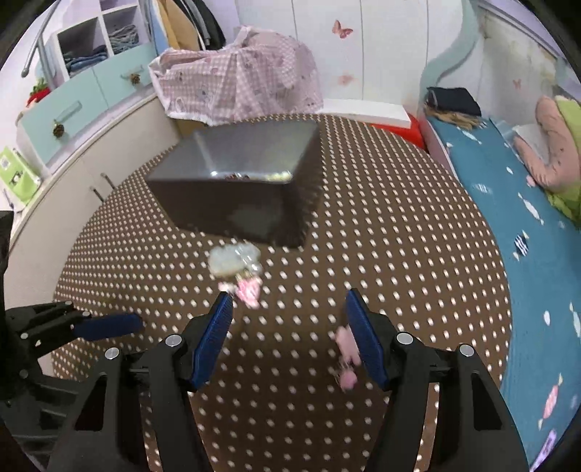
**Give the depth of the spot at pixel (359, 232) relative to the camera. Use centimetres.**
18.5cm

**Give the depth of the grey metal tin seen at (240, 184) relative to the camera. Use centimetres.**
14.1cm

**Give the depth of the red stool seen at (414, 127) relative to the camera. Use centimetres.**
101.4cm

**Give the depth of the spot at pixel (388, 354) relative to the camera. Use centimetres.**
6.8cm

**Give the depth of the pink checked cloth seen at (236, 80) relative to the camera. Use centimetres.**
63.9cm

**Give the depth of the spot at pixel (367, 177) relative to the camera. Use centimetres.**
22.8cm

